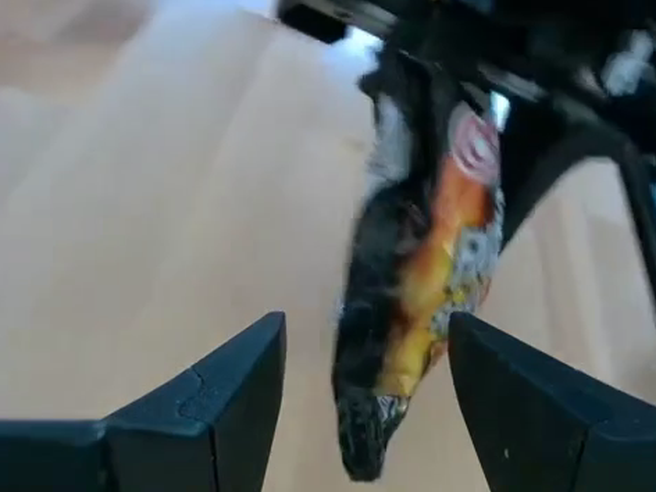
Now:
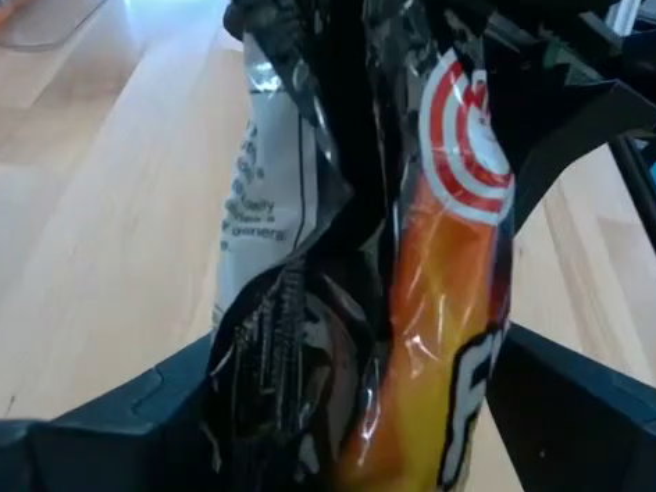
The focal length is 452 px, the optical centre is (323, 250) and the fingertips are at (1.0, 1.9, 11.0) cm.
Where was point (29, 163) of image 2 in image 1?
[39, 92]
